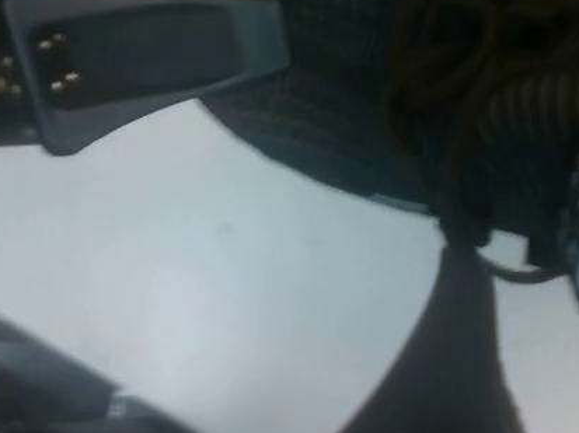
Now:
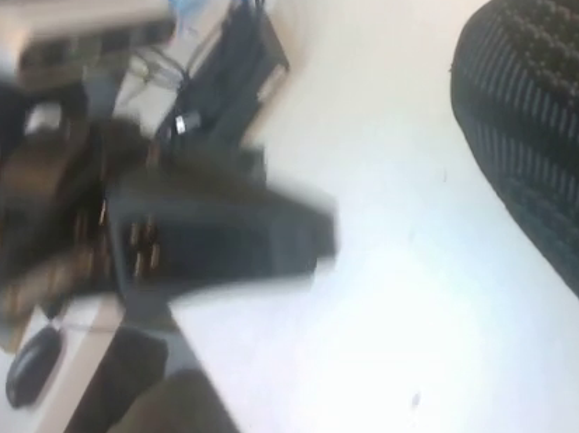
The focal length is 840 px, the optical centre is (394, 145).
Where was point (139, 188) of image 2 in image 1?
out of view
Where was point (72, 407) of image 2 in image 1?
out of view
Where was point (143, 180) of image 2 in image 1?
out of view
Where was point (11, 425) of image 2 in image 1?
out of view
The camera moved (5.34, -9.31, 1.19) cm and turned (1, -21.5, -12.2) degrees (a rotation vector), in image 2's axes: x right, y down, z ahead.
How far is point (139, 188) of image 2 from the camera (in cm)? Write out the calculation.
Same point in image 1: out of view, so can't triangulate
Depth ≈ 30.5 cm
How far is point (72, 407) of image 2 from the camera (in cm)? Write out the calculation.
Same point in image 1: out of view, so can't triangulate
Depth ≈ 115.2 cm
